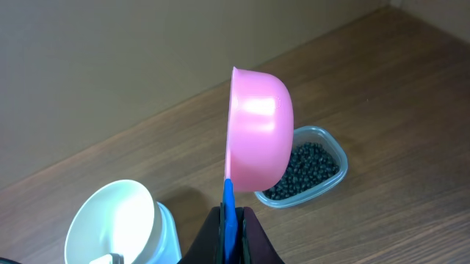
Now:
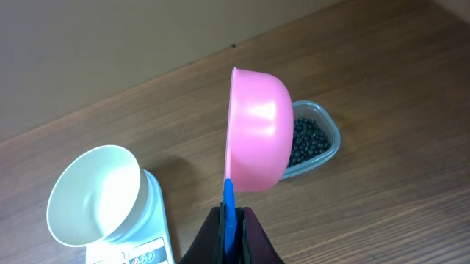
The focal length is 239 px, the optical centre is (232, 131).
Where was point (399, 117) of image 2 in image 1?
[405, 136]
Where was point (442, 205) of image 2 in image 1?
[461, 225]
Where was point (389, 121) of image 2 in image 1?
[395, 140]
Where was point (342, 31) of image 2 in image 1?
[340, 55]
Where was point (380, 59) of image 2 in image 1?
[379, 80]
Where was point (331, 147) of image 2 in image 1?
[339, 170]
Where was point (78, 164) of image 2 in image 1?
[94, 200]
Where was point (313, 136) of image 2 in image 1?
[320, 160]
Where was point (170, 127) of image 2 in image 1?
[181, 158]
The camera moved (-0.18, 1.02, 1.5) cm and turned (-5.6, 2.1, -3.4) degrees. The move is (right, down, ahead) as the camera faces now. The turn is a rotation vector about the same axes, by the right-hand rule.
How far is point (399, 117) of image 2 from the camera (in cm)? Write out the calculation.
In image 1: (405, 136)
Lens distortion: small
Without the rotation = (405, 136) rotated by (5.6, -2.1, 3.4) degrees = (392, 123)
Disparity in x = 392 − 399 = -7 px, too small to triangulate
Depth by eye ≈ 44.4 cm
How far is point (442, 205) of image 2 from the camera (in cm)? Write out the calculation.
In image 1: (461, 225)
Lens distortion: small
Without the rotation = (461, 225) rotated by (5.6, -2.1, 3.4) degrees = (433, 209)
Disparity in x = 433 − 442 = -9 px, too small to triangulate
Depth by eye ≈ 36.1 cm
